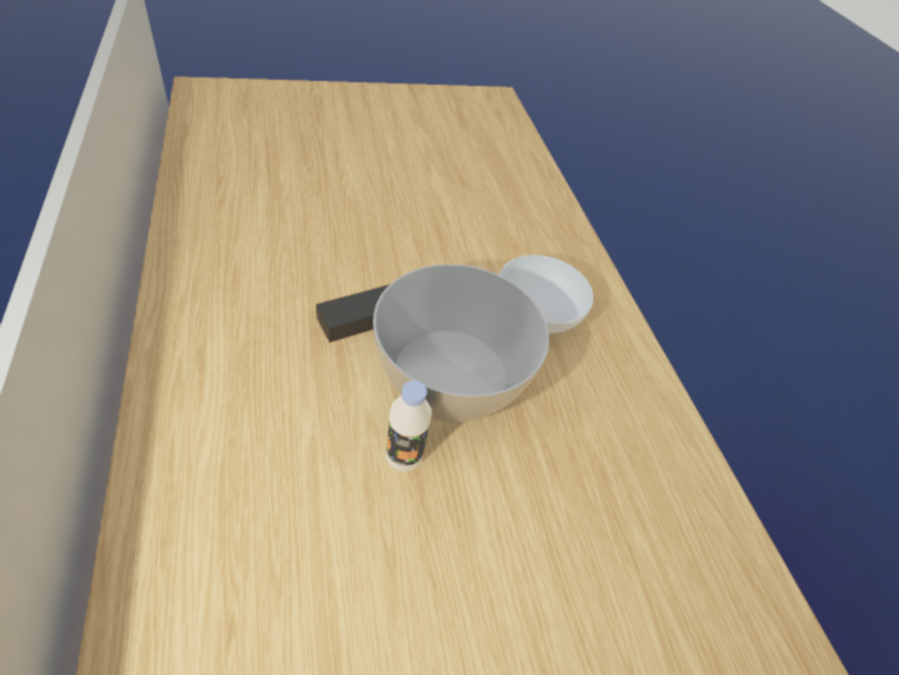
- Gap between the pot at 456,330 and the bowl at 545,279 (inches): 0.8
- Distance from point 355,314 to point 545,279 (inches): 14.4
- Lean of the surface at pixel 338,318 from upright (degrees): 88
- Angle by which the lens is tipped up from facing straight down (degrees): 42
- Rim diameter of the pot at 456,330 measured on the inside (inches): 9.9
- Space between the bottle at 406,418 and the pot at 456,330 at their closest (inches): 0.4
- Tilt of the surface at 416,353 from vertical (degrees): 90
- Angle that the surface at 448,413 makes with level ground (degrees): 71
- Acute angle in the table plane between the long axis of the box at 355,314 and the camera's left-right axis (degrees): 29
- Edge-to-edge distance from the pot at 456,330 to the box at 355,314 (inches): 0.9
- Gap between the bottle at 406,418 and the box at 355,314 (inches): 8.1
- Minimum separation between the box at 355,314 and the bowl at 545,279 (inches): 6.2
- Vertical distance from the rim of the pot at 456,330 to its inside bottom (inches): 4.6
